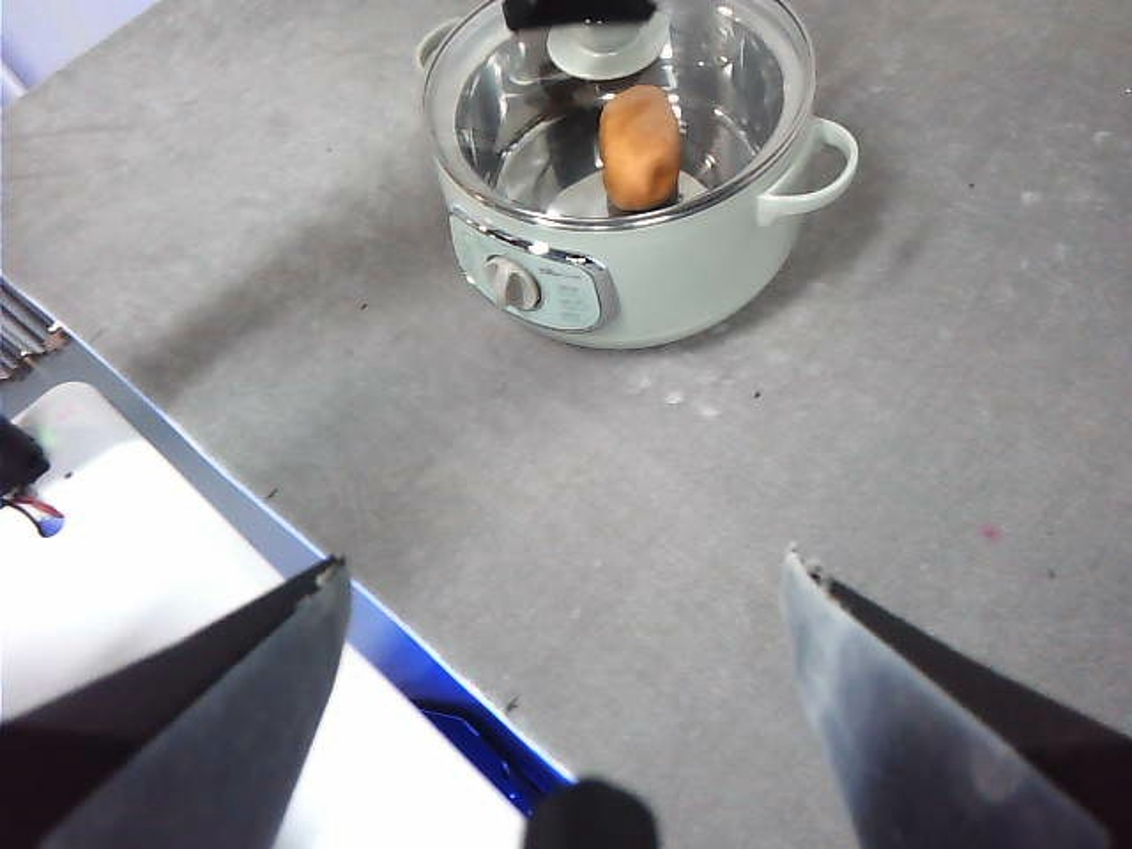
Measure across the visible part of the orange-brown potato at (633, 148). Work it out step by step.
Real size ~ 5.1 cm
Endpoints: (600, 148), (680, 148)
Apparent size = 680 - 600 = 80 px
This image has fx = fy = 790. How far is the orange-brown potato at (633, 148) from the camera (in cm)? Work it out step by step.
Depth = focal length * real size / apparent size = 790 * 5.1 / 80 = 50.4 cm
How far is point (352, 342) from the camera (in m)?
0.585
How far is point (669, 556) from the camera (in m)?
0.478
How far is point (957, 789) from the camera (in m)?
0.087
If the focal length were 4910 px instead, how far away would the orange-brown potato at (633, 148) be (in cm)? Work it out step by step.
Depth = focal length * real size / apparent size = 4910 * 5.1 / 80 = 313.0 cm
